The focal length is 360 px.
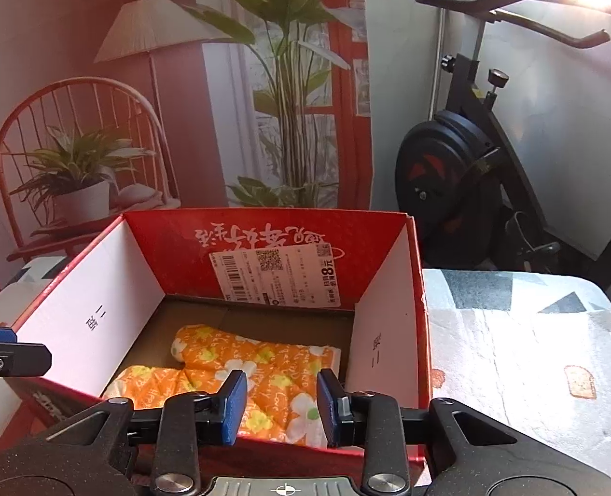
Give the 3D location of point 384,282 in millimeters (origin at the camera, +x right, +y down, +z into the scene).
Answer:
(70, 30, 311)

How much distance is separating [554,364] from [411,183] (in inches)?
36.79

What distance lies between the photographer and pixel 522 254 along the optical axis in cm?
60.0

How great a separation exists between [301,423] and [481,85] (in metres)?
0.95

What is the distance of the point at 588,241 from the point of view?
803mm

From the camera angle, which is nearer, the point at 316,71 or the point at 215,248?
the point at 215,248

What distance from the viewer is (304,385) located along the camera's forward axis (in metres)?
0.28

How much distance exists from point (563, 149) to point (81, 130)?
1255 mm

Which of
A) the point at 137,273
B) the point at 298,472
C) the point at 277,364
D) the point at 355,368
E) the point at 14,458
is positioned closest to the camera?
the point at 14,458

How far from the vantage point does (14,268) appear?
0.69 meters

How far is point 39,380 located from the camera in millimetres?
170

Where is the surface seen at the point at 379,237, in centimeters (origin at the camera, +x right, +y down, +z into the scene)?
(6.8, -1.0, 33.0)

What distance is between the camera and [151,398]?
0.27 m

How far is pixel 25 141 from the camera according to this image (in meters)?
0.58

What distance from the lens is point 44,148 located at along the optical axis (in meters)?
0.61

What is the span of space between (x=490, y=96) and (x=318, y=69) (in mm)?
444

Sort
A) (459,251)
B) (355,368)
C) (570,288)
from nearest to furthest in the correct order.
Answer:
(355,368)
(570,288)
(459,251)

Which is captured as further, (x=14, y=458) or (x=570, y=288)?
(x=570, y=288)

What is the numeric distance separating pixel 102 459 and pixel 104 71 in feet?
2.55

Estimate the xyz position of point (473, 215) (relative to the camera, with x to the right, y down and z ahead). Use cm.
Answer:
(48.0, -10.4, 95.6)

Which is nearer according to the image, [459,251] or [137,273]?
[137,273]

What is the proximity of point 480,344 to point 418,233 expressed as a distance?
874mm

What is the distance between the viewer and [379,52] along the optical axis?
1.10 metres
